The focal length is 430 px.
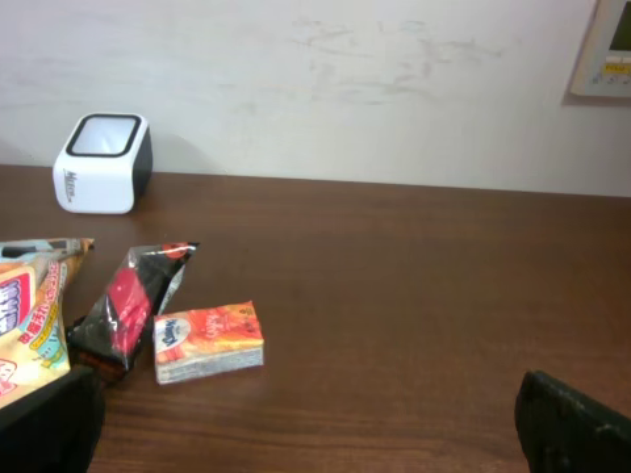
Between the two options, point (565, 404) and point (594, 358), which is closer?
point (565, 404)

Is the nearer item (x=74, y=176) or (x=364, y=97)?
(x=74, y=176)

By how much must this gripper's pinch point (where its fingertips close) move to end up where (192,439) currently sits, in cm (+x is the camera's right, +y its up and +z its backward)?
(-7.4, -9.2, -16.8)

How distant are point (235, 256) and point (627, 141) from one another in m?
0.581

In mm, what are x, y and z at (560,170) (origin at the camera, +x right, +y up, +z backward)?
(365, 99, -638)

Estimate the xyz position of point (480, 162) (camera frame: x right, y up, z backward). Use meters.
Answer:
(0.243, 0.109, -0.630)

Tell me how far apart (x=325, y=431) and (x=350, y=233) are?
0.265 metres

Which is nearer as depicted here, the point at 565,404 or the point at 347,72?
the point at 565,404

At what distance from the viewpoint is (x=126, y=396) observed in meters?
0.286

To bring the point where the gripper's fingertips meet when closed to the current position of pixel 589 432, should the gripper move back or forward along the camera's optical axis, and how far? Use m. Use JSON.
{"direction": "back", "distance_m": 0.023}

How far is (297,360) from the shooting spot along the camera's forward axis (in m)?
0.324

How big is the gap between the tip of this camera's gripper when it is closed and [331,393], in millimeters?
218

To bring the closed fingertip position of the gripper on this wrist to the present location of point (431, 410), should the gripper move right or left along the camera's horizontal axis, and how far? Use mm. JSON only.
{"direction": "right", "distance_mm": 81}

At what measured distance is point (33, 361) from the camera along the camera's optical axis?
0.266 meters

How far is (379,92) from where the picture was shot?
577 mm

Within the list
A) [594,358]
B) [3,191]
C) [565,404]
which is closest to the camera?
[565,404]

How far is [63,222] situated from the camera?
18.89 inches

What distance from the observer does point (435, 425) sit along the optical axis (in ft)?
0.926

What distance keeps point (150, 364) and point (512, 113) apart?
55.4 centimetres

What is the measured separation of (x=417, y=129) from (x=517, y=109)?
138 mm

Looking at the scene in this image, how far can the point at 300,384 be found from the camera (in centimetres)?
30.4

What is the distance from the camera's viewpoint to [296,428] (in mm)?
273

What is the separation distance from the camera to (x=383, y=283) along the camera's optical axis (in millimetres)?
418

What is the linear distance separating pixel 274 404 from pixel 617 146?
0.621 metres

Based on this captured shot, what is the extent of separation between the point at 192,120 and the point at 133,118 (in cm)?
8.2

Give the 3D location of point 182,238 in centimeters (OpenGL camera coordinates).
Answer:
(-14.7, -0.2, -46.7)

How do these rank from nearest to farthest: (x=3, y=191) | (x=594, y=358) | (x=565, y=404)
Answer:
1. (x=565, y=404)
2. (x=594, y=358)
3. (x=3, y=191)
